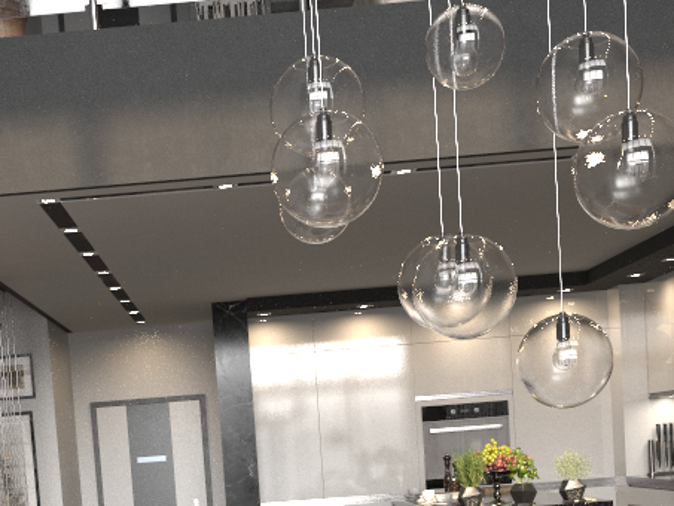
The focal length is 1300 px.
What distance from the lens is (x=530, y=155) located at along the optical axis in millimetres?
5608

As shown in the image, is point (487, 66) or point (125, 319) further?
point (125, 319)

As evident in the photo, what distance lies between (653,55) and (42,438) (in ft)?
18.8

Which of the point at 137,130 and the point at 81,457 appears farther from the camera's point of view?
the point at 81,457

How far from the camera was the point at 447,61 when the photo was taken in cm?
289

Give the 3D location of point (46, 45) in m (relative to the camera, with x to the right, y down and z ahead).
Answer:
(-1.15, -0.80, 5.42)

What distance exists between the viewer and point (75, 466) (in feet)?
34.8

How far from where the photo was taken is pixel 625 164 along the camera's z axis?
282cm

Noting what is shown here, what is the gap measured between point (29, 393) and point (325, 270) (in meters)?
2.70

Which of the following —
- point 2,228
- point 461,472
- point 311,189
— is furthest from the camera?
point 461,472

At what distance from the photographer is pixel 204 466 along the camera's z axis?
10908mm

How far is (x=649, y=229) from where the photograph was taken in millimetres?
8051

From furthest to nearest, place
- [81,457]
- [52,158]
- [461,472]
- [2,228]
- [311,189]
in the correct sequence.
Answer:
[81,457]
[461,472]
[2,228]
[52,158]
[311,189]

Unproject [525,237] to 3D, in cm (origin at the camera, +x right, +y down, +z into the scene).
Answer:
(107, -7, 788)

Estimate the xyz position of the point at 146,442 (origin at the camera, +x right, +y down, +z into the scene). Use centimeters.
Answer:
(-159, 155, 1090)

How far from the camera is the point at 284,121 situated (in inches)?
123

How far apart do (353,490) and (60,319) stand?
8.49ft

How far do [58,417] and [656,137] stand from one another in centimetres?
774

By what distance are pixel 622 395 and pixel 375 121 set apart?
5.08 meters

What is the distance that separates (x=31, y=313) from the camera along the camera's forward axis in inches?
387

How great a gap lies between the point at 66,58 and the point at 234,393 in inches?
181

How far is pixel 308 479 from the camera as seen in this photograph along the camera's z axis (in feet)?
32.6

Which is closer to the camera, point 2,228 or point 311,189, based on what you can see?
point 311,189
